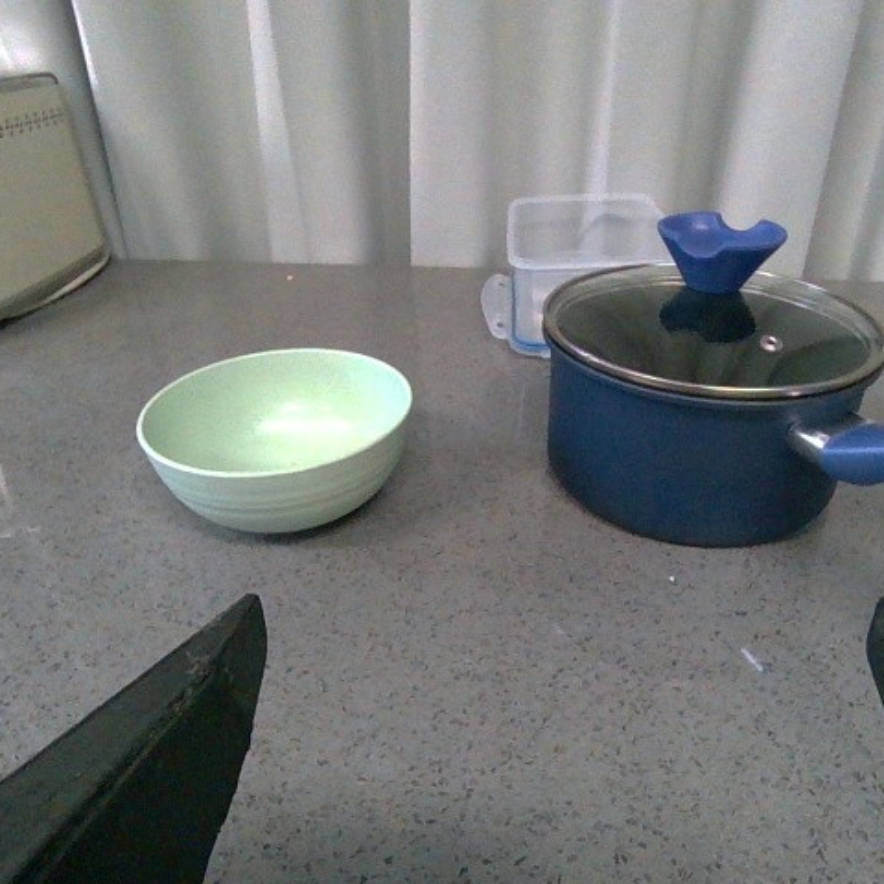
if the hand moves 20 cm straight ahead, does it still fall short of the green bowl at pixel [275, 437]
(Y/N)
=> Y
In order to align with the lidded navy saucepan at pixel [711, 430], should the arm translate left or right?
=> right
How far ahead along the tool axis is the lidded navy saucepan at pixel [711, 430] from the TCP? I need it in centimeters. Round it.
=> 20 cm
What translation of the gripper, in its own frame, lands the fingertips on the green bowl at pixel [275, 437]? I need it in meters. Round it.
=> left: 0.13 m, down: 0.13 m, forward: 0.29 m
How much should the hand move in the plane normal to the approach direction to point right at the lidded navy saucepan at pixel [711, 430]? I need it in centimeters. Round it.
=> right: 9 cm, down: 8 cm
